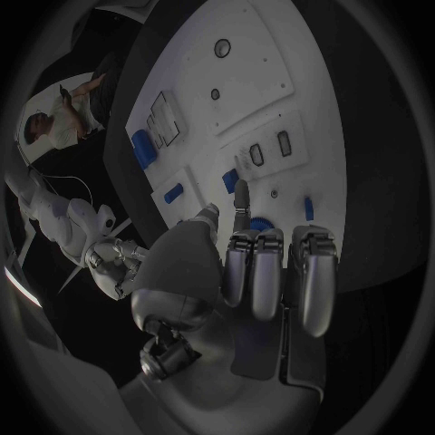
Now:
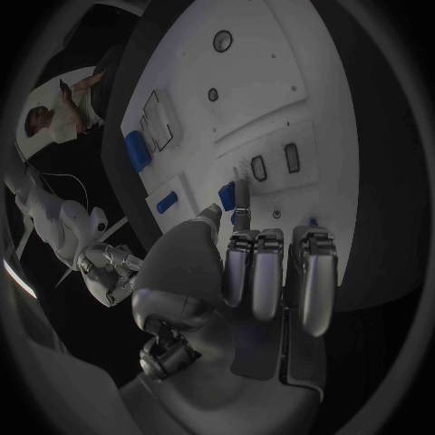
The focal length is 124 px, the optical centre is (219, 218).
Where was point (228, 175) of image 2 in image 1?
[230, 163]
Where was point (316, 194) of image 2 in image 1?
[308, 174]
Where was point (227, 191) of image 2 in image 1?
[230, 176]
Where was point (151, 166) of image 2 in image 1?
[157, 162]
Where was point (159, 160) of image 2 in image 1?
[165, 156]
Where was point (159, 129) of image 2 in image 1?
[166, 126]
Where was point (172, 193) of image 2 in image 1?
[178, 185]
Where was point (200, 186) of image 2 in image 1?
[205, 176]
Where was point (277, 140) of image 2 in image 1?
[271, 129]
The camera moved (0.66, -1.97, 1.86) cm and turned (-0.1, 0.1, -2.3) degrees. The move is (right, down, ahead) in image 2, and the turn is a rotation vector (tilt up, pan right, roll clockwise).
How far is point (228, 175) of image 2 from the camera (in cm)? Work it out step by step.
Match in image 1: (230, 163)
Lens distortion: too large to triangulate
Depth ≈ 15.1 cm
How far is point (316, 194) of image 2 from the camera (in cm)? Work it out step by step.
Match in image 1: (308, 174)
Lens distortion: too large to triangulate
Depth ≈ 11.4 cm
